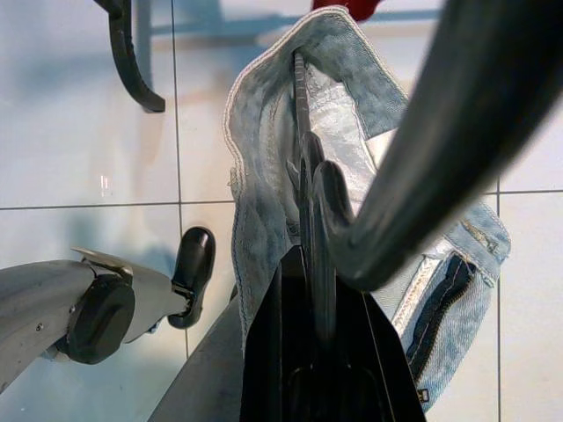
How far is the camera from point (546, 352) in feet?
1.998

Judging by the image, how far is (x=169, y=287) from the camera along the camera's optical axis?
1.611 feet

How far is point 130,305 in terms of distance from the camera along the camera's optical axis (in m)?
0.364

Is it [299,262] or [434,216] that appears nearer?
[434,216]

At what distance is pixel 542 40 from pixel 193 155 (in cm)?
63.1

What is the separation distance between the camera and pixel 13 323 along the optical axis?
0.790 ft

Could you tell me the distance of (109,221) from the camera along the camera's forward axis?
2.169 ft

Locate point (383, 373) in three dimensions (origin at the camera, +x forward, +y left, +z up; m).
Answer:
(0.064, -0.019, -0.031)

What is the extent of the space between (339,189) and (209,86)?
1.998 feet

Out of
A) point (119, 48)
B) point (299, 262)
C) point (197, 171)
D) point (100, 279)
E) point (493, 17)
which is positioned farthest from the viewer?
point (197, 171)

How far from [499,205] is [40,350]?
67.1 cm

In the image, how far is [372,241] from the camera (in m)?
0.064

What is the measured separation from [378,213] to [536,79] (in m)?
0.029

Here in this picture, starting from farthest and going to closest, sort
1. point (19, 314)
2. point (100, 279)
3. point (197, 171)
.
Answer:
point (197, 171), point (100, 279), point (19, 314)

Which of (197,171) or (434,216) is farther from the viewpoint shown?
(197,171)

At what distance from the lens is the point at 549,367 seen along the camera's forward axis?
0.610m

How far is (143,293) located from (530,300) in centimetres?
63.2

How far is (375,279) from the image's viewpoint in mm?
67

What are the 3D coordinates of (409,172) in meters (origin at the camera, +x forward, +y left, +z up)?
(0.055, -0.020, 0.005)

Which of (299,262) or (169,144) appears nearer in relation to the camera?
(299,262)

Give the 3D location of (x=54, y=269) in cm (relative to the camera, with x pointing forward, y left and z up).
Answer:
(30.0, 19.5, -5.6)

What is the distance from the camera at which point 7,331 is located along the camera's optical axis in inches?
9.25
